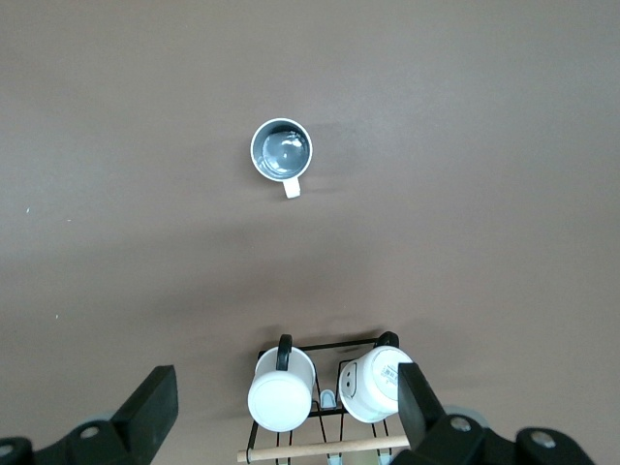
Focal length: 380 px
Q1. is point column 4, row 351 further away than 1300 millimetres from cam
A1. no

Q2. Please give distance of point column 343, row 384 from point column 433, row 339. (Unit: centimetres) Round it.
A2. about 20 centimetres

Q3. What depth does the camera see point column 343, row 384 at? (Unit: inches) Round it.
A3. about 21 inches

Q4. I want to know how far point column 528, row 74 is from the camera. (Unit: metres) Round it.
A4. about 0.57 metres

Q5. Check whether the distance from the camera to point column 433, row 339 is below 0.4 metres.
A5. no

